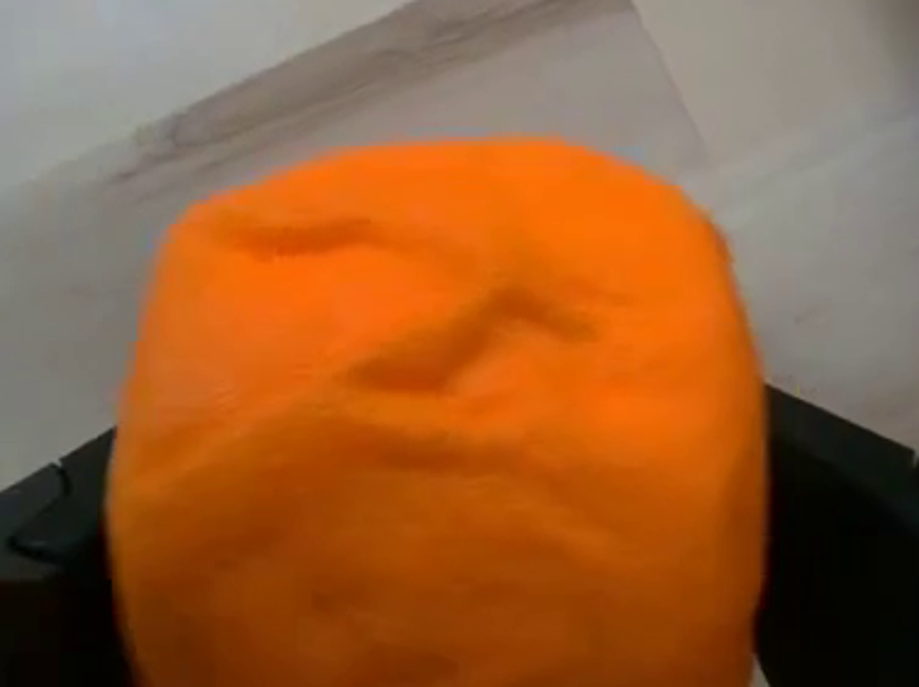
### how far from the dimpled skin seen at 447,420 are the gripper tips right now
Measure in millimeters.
44 mm

